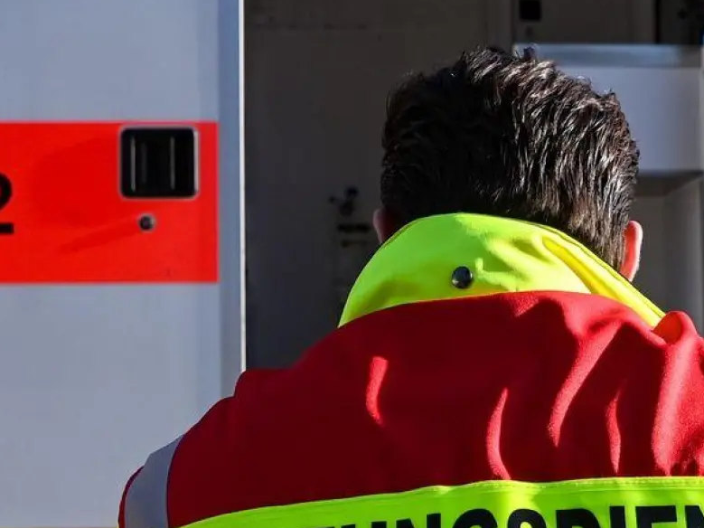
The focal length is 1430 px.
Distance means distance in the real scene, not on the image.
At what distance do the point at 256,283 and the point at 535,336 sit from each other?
3919 millimetres

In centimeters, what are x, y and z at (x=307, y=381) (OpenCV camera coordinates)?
(-4, 10, 121)

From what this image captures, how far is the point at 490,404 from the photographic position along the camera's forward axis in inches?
45.0

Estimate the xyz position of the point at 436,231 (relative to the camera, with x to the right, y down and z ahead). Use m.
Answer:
(0.07, -0.03, 1.24)

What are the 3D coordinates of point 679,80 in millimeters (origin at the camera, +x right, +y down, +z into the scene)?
(793, -445, 3454)

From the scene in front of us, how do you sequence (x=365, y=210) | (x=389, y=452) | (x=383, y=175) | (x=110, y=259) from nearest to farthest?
(x=389, y=452), (x=383, y=175), (x=110, y=259), (x=365, y=210)

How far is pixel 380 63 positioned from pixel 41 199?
86.9 inches

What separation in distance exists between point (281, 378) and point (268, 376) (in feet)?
0.12

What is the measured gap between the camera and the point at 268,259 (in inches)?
200

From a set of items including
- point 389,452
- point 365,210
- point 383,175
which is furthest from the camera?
point 365,210

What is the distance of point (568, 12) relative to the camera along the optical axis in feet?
15.5

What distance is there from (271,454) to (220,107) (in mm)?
1950

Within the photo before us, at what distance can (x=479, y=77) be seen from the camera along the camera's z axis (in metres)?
1.40

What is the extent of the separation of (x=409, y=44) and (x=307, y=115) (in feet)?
1.43

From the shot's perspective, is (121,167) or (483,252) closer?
(483,252)

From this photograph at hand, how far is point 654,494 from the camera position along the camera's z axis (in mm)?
1109

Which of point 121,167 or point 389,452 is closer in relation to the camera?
point 389,452

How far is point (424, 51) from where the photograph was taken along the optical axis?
5.04 m

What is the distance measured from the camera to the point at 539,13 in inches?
187

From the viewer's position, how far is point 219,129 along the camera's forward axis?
3.06 m

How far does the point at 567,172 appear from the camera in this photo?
1.35 meters

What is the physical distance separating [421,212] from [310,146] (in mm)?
3798
